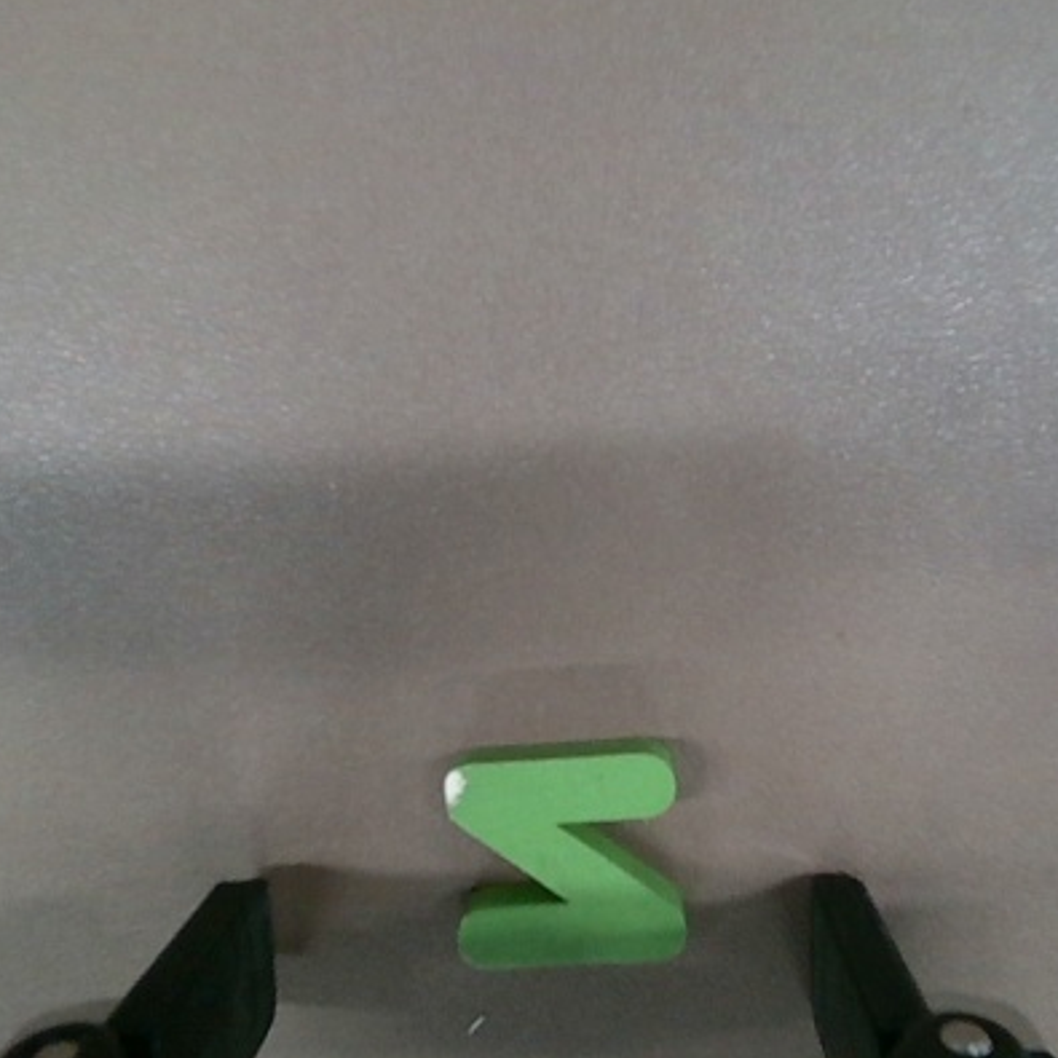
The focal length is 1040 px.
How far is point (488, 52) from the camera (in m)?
0.137
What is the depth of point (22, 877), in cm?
15.3
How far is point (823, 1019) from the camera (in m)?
0.138
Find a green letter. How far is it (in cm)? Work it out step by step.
Location: (531, 804)
Edges: (556, 745), (572, 961)
Apparent size = √((572 - 556)² + (961 - 745)²) = 217 px
Actual size ≈ 3.0 cm
Distance = focal length × actual size / apparent size = 1040 × 3.0 / 217 = 14.4 cm
